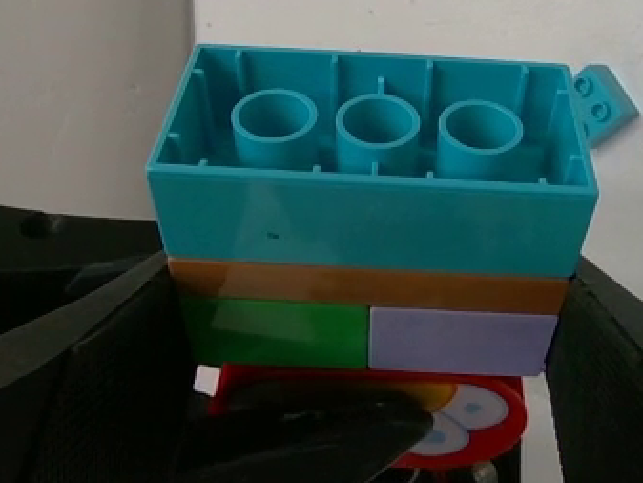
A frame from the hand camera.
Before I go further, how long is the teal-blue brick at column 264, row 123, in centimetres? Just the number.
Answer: 6.4
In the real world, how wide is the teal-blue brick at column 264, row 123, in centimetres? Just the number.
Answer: 3.6
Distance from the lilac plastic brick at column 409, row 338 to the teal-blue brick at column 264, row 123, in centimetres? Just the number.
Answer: 4.4
